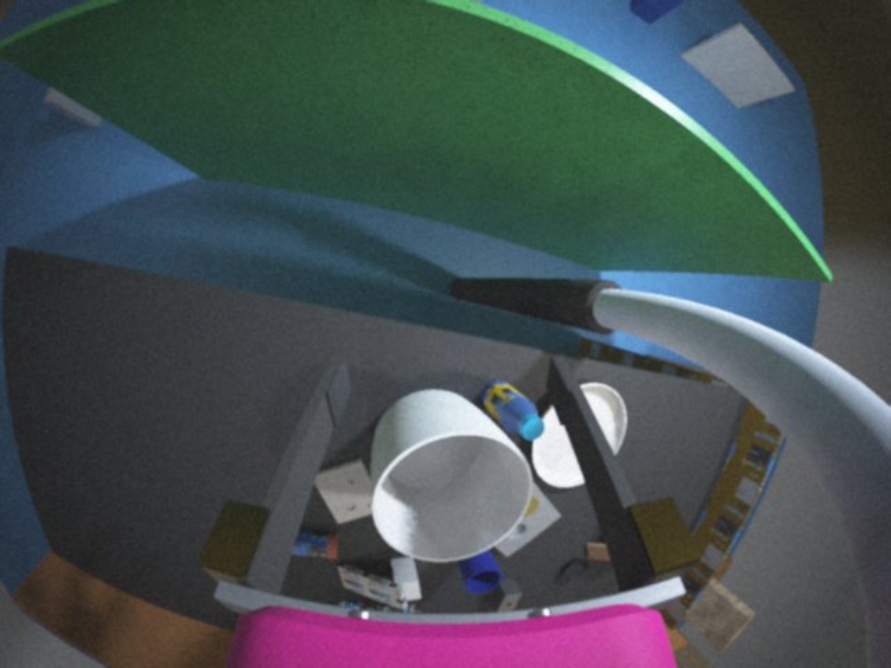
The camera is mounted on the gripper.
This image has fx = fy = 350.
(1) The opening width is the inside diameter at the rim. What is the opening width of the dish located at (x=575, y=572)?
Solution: About 6.9 cm.
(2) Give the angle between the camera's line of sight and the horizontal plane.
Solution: About 75°.
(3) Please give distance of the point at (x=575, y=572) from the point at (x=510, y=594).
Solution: About 19.6 cm.
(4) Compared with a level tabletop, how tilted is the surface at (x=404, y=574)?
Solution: About 90°.
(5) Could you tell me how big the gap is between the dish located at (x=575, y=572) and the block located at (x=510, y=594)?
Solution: About 11.4 cm.
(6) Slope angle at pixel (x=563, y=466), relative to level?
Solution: About 1°.
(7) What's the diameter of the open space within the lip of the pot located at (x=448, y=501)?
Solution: About 17.8 cm.
